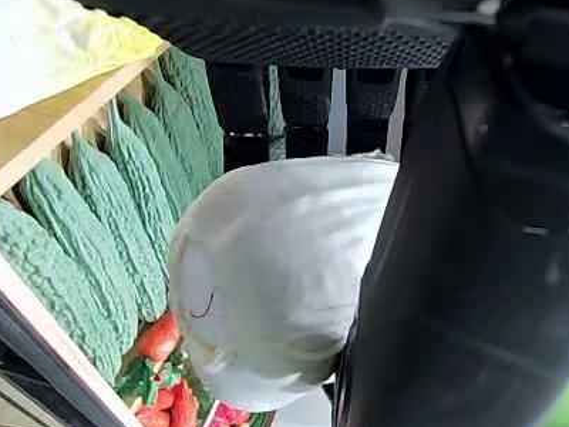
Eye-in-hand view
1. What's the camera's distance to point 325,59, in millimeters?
From the viewpoint of this photo, point 325,59 is 83 mm away.
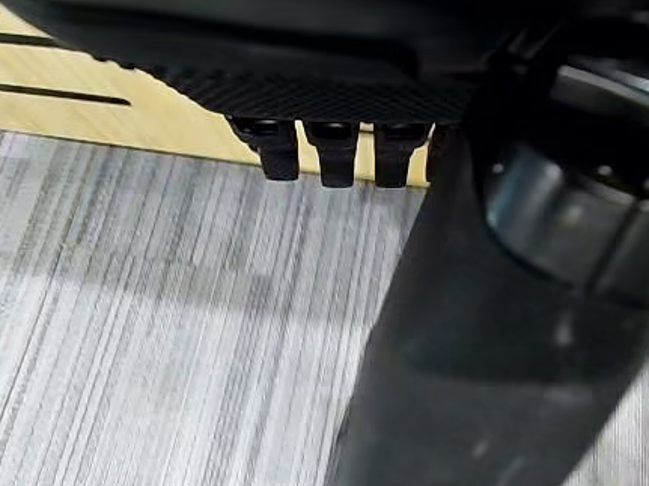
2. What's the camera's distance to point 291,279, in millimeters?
From the viewpoint of this photo, point 291,279 is 649 mm away.
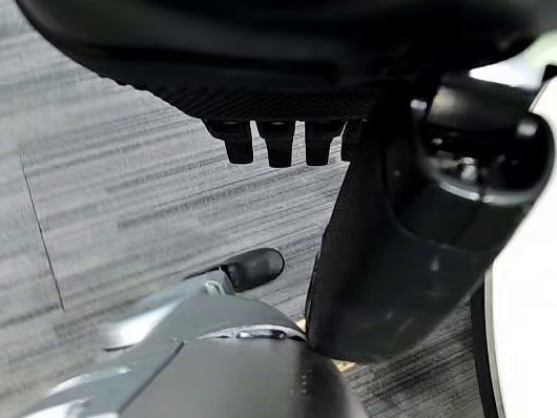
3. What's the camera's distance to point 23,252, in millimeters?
From the viewpoint of this photo, point 23,252 is 602 mm away.
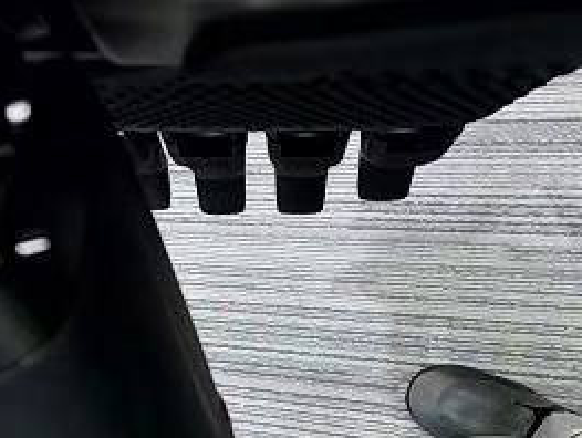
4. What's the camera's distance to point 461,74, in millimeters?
From the viewpoint of this photo, point 461,74 is 77 mm away.
